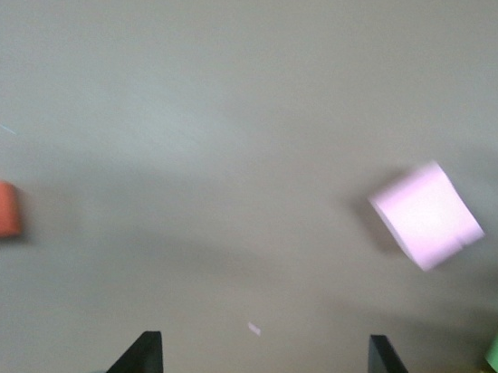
In the photo, the orange block at x=8, y=226 is found to the left of the gripper.
In the camera picture, the jaws need to travel toward the orange block at x=8, y=226 by going up.
